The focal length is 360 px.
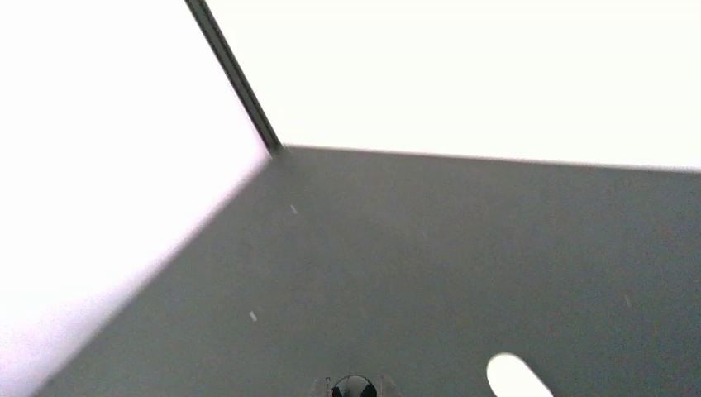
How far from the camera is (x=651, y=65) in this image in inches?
16.09

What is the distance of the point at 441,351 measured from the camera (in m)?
0.40

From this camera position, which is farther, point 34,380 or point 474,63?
point 34,380

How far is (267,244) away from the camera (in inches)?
25.49

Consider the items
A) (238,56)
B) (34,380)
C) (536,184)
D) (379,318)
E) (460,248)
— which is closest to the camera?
(379,318)

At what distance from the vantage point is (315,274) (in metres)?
0.55

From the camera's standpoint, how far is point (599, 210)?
1.540 ft

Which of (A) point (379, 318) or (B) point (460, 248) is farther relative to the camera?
(B) point (460, 248)

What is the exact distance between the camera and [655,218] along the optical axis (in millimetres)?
434

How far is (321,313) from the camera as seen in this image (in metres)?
0.50

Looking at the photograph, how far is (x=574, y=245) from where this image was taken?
44.5 cm

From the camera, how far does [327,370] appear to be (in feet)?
1.41

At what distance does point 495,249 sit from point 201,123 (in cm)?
65.1

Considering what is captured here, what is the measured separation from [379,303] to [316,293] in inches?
3.92

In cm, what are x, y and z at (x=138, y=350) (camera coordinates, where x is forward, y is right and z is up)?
(55.6, -32.6, -23.6)

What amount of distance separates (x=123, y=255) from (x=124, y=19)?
0.44 metres

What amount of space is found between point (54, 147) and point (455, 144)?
0.68 meters

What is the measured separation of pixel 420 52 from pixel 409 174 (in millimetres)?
211

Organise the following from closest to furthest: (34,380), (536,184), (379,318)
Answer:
(379,318), (536,184), (34,380)

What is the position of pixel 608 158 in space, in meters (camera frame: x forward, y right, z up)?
(0.508, 0.375, 0.059)

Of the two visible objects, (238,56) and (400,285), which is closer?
(400,285)

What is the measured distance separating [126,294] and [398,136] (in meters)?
0.62

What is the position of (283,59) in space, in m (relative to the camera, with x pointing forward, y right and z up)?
(0.725, -0.127, 0.283)
